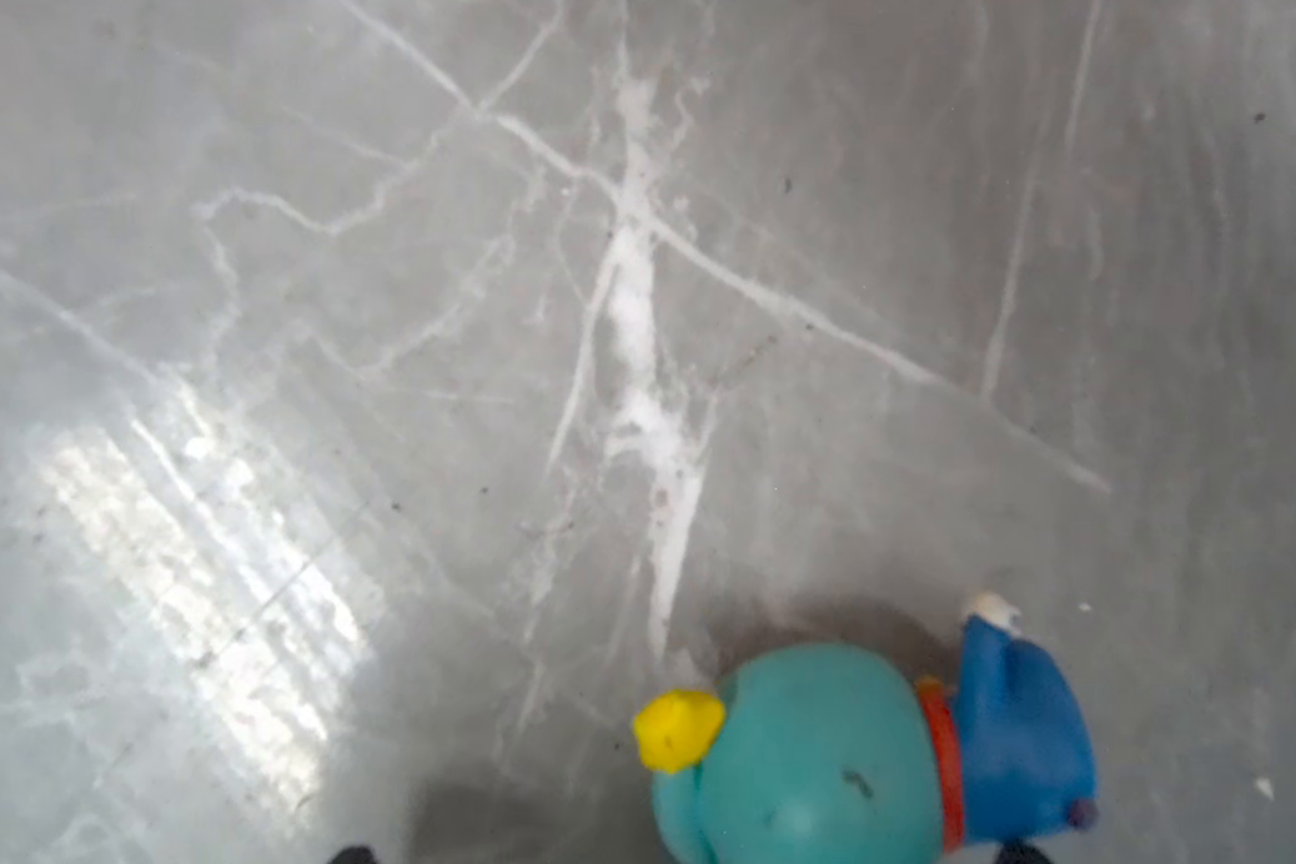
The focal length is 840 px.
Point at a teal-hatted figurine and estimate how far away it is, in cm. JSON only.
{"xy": [834, 774], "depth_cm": 8.7}
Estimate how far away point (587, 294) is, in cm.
10.6
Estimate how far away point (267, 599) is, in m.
0.102
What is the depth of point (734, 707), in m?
0.097
